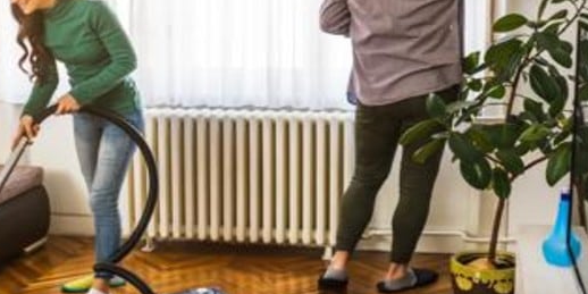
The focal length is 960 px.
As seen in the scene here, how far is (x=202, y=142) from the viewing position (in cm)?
414

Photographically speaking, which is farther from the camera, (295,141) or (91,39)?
(295,141)

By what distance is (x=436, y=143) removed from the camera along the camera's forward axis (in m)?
3.15

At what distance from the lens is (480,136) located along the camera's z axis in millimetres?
3087

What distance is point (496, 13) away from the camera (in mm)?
3878

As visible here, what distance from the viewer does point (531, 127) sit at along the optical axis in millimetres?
2939

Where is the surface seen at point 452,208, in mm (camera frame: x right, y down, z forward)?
(668, 258, 4119)

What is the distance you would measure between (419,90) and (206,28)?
1.08 metres

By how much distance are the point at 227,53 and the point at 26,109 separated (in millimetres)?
955

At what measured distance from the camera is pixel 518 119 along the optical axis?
3126mm

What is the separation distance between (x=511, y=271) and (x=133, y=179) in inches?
67.7

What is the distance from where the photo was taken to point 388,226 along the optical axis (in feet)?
13.7

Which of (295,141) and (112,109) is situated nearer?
(112,109)

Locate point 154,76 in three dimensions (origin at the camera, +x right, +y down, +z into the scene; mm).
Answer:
(-602, -304, 4143)

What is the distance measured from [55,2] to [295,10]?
1.03 metres

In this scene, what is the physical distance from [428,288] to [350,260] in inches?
17.4

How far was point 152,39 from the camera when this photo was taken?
13.5ft

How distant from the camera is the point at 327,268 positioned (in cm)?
390

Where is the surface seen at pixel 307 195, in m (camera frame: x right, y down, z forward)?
(0.05, 0.21, 4.08)

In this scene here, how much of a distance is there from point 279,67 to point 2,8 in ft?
4.27

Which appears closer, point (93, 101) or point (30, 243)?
point (93, 101)
